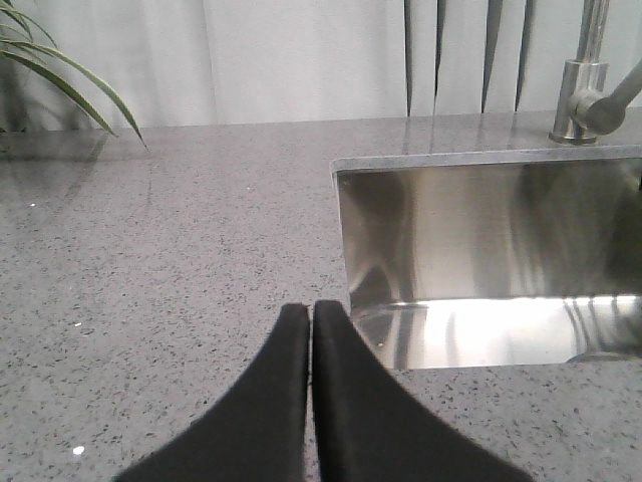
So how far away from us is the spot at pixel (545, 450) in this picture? The spot at pixel (545, 450) sits about 0.209 metres away.
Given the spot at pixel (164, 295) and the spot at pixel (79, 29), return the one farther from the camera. The spot at pixel (79, 29) sits farther back.
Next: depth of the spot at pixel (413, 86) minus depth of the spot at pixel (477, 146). 0.109 metres, approximately.
